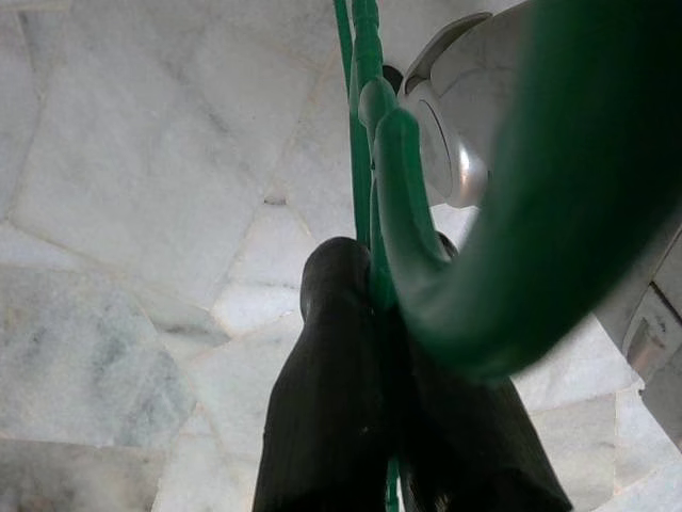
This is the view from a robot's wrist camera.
Question: Measured from the camera, is point 623,430 farther than point 268,294? Write 1 for yes and 0 for no.
Answer: 1

Question: Measured from the camera, is point 544,257 farther than point 598,373? Write 1 for yes and 0 for no.
Answer: 0

Question: Measured from the camera, is point 127,440 farther than point 534,126? Write 1 for yes and 0 for no.
Answer: 1

Question: How much distance separates the camera from point 198,261? [centimeters] Just the number.
Answer: 65.2

Question: Roughly how far is point 534,126 from point 198,261 in the actual scene? [centimeters] Just the number.
Answer: 63.0

